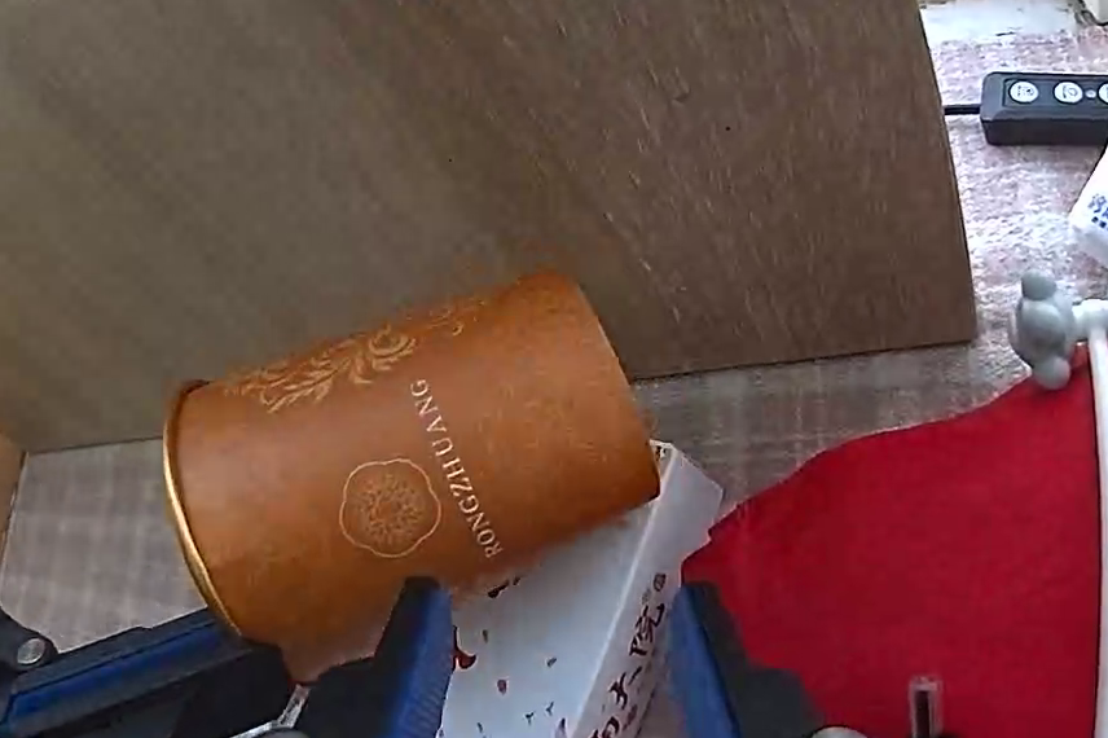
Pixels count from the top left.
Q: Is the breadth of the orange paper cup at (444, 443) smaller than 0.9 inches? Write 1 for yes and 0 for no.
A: 0
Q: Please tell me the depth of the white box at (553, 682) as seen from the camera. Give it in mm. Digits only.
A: 172
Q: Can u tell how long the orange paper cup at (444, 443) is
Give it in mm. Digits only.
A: 83
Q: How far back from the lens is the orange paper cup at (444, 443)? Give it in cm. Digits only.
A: 13.5
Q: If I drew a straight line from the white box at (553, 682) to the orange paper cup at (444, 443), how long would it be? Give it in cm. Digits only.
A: 7.0
